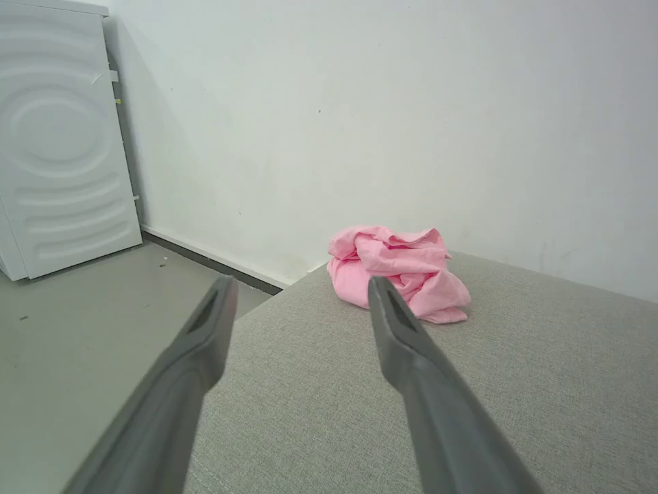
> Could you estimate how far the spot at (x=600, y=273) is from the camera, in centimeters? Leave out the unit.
60.7
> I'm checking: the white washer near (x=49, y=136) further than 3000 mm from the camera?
No
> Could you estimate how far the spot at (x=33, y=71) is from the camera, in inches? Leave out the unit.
38.5
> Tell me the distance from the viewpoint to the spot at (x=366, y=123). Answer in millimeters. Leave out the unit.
758
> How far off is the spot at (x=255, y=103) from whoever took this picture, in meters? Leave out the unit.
0.914
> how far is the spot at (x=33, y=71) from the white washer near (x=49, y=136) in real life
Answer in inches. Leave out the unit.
8.0
